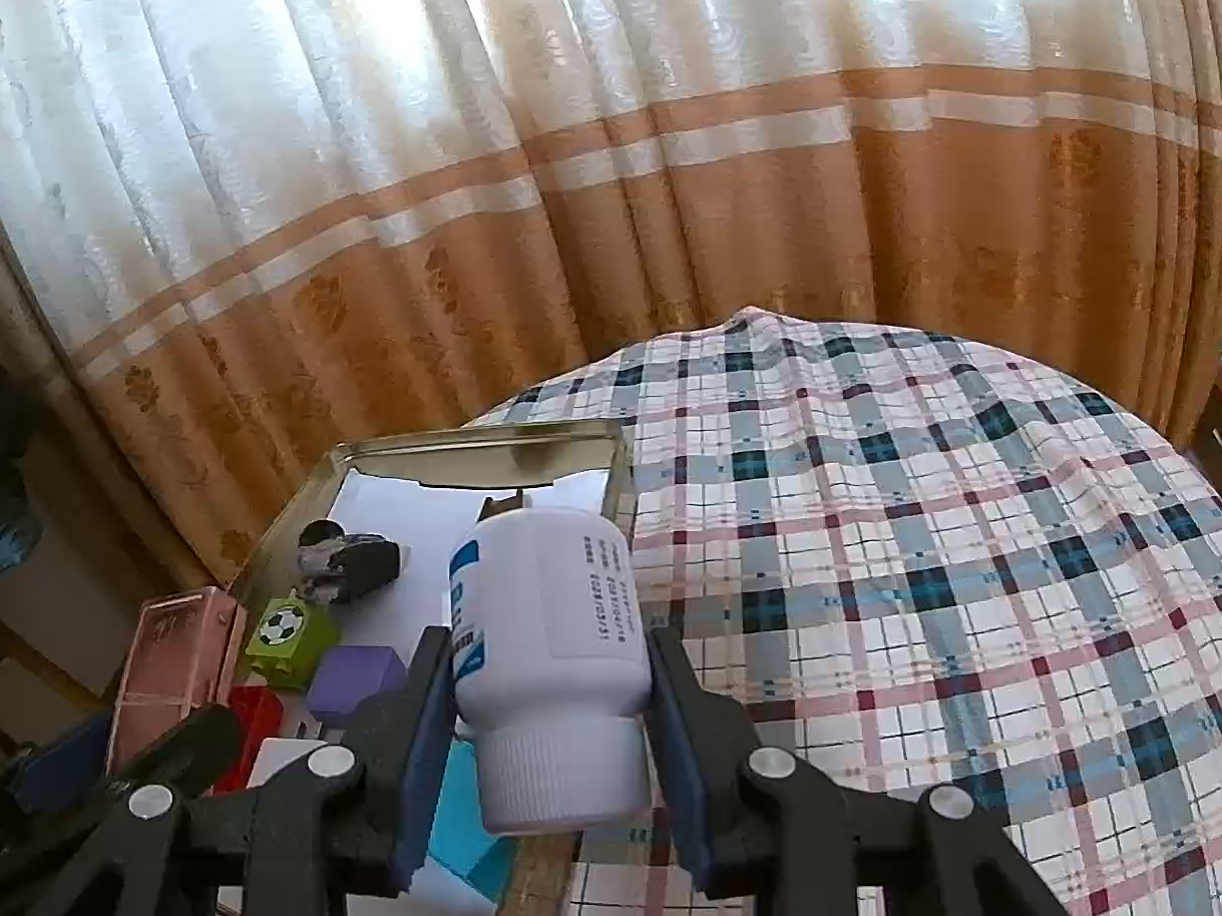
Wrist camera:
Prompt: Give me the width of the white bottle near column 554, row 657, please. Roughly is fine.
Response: 3 cm

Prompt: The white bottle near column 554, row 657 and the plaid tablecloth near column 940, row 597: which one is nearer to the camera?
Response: the white bottle

